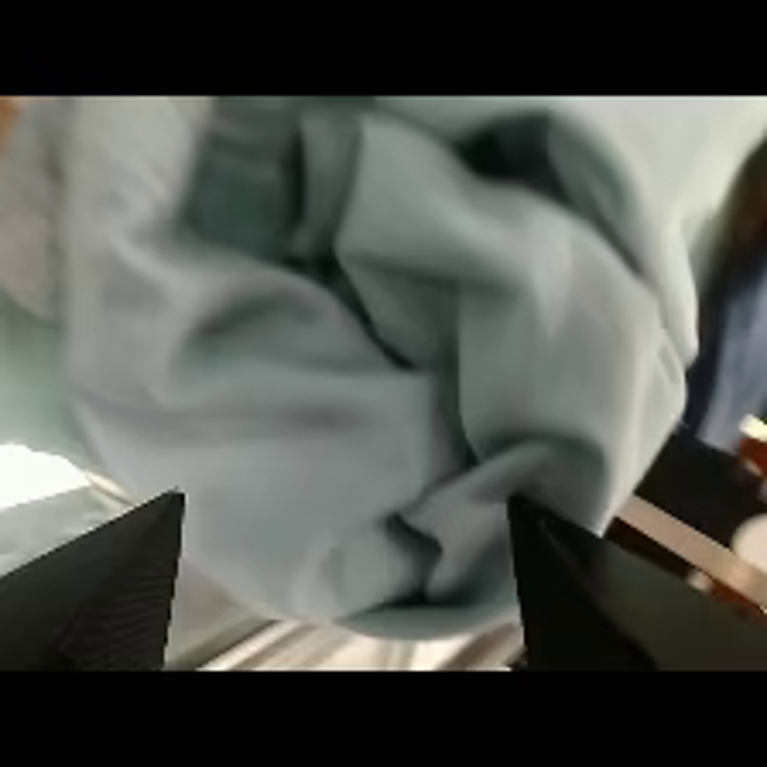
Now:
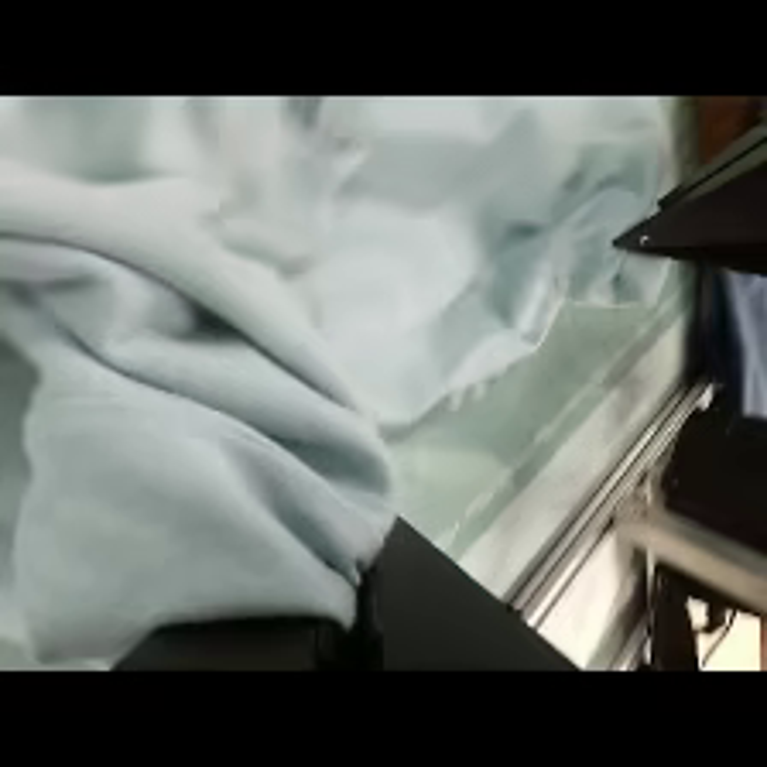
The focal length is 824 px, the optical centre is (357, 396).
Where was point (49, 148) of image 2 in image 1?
out of view
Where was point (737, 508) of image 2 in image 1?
[682, 500]
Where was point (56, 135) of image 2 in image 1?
out of view
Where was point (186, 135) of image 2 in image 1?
out of view
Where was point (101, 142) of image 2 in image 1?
out of view
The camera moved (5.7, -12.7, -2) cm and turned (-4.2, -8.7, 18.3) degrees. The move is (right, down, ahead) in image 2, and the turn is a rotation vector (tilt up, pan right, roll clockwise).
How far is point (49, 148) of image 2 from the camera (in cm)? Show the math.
Same point in image 1: out of view, so can't triangulate
Depth ≈ 20.7 cm
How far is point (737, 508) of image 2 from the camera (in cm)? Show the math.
Same point in image 1: (682, 500)
Lens distortion: small
Corrected for the turn = (682, 500) rotated by (4.2, 8.7, -18.3) degrees = (842, 310)
Disparity in y = 310 - 508 = -198 px
Pixels from centre = 310 - 396 = -86 px
Depth = (focal length · move down - pixels from centre · move ahead) / disparity = (824 · (-12.7) - (-86) · (-2)) / (-198) = (-10464.8 - 172) / (-198) = -10636.8 / (-198) = 53.7 cm
